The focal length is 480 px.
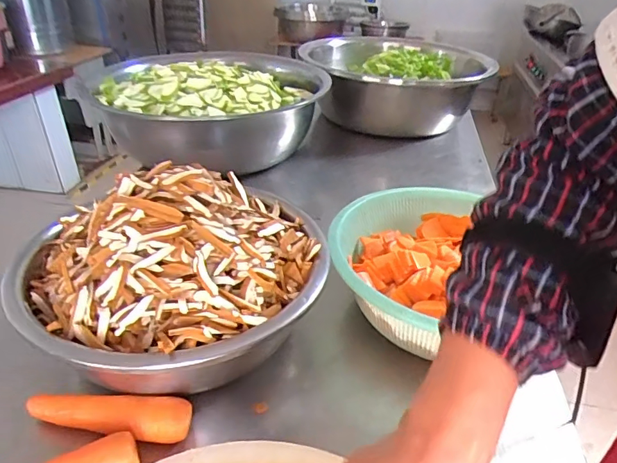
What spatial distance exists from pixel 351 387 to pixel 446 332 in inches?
11.81

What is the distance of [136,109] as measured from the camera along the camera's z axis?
37.34 inches

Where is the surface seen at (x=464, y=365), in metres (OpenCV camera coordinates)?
(0.094, 0.081, 0.288)

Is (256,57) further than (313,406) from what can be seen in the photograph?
Yes

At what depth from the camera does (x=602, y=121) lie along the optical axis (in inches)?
10.68

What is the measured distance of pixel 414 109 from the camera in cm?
132.0

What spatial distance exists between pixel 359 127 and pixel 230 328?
93.2 cm

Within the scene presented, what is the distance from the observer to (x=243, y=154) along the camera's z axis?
1.030 m

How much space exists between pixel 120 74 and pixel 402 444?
1135 millimetres

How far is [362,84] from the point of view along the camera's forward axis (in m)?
1.215

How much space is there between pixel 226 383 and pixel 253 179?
1.975 feet

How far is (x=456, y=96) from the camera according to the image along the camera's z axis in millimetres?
1335

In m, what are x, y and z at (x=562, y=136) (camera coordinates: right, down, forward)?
(0.154, -0.057, 0.288)

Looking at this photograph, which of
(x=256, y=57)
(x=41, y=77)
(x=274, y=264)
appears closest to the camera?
(x=274, y=264)

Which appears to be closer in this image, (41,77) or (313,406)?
(313,406)

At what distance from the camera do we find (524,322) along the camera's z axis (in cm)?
27.0

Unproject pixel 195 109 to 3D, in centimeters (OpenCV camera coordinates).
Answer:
(-23.0, -24.8, 96.8)

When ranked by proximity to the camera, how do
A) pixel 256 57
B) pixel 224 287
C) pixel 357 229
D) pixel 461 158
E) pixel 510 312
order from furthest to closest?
pixel 256 57, pixel 461 158, pixel 357 229, pixel 224 287, pixel 510 312

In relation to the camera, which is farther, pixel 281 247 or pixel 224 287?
pixel 281 247

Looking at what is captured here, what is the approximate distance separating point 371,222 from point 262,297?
276mm

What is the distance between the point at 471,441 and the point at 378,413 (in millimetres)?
290

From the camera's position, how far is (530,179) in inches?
11.95

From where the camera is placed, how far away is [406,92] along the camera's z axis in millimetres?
1267
